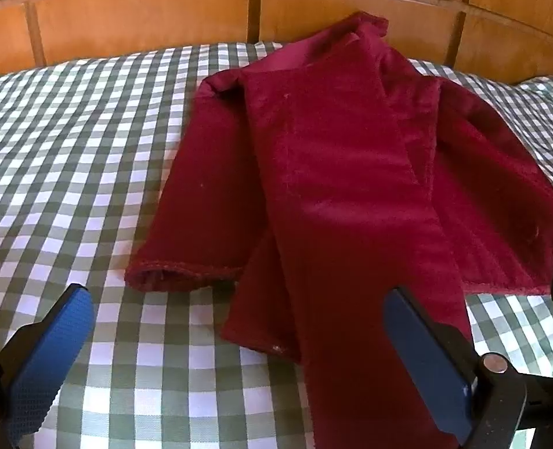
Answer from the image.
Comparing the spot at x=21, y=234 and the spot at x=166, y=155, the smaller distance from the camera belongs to the spot at x=21, y=234.
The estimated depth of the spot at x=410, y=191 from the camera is 27 centimetres.
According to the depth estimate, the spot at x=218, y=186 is 27 centimetres from the camera.
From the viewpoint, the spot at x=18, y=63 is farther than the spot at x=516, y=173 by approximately 19 centimetres.
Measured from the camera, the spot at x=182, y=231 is 23 centimetres away.
